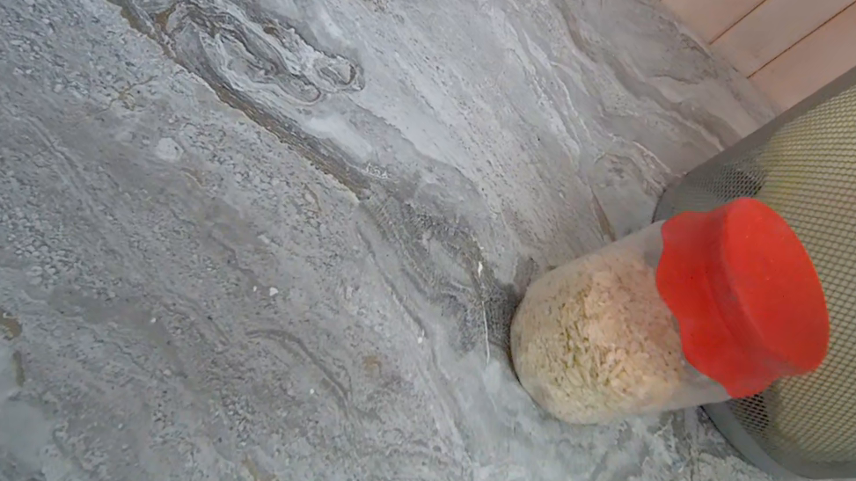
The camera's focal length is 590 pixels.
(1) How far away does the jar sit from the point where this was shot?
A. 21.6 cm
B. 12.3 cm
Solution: A.
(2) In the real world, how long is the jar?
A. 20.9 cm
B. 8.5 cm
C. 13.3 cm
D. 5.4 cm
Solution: C.
